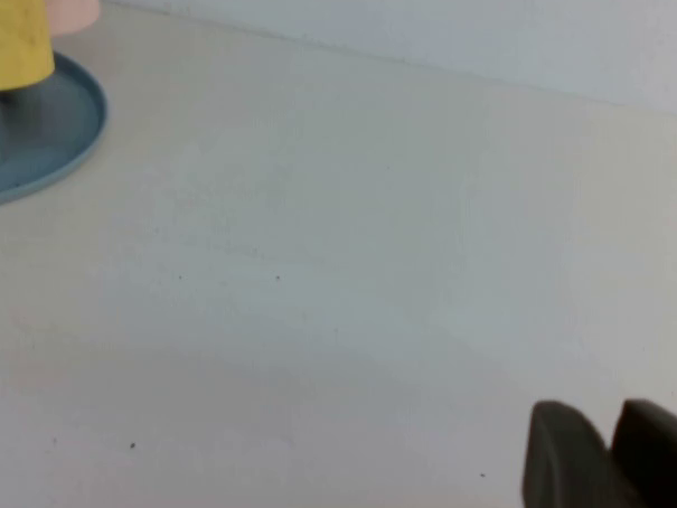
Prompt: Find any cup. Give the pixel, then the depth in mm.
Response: (9, 35), 299 mm

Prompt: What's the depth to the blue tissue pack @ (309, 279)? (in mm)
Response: This image doesn't seem to have a blue tissue pack in it.

